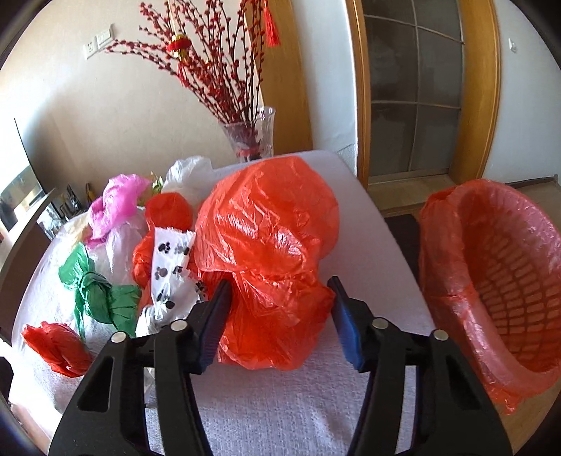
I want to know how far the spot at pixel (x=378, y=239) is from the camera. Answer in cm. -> That's 18.7 centimetres.
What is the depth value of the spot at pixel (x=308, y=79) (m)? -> Roughly 0.645 metres from the viewpoint.
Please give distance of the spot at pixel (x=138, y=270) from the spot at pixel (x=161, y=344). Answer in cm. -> About 12.0 centimetres, straight-line.
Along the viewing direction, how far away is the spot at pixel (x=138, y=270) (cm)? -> About 15.0 centimetres.
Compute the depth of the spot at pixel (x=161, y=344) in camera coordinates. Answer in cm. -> The camera is 5.8 centimetres from the spot at pixel (x=161, y=344).
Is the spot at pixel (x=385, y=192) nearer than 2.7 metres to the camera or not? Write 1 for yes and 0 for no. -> 1
